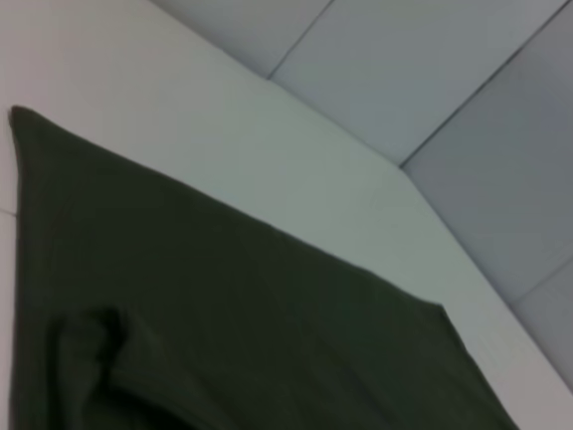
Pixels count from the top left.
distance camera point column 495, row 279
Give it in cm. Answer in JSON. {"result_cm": 105}
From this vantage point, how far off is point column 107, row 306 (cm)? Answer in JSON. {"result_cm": 33}
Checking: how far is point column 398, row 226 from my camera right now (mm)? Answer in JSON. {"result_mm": 908}
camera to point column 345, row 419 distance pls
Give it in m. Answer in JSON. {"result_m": 0.41}
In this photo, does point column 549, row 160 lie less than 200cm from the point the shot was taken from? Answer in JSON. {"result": true}
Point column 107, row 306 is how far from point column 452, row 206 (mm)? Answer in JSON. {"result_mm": 927}
